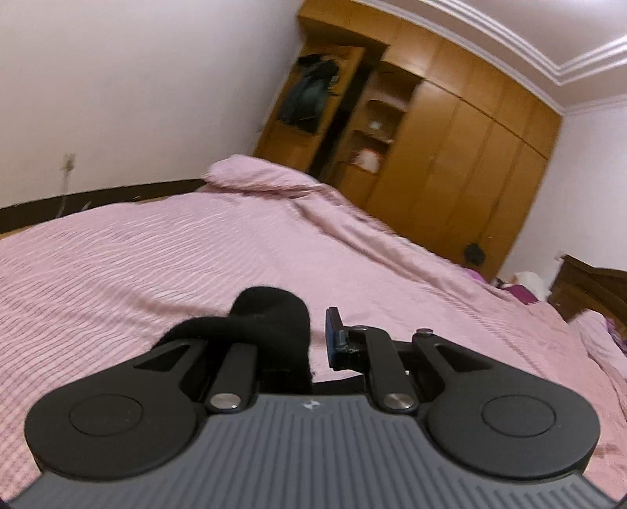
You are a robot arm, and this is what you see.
Under 16 ft from the camera, the spot at pixel (191, 125)?
yes
does the camera sit more than 20 ft from the spot at pixel (524, 221)
no
Distance from the spot at pixel (248, 215) to the spot at pixel (524, 221)?
around 10 ft
Please tell me the depth of the spot at pixel (553, 169) as seen from the camera.
around 8 ft
Okay, the spot at pixel (446, 166) versus the spot at pixel (87, 145): which one's closer to the camera?
the spot at pixel (87, 145)
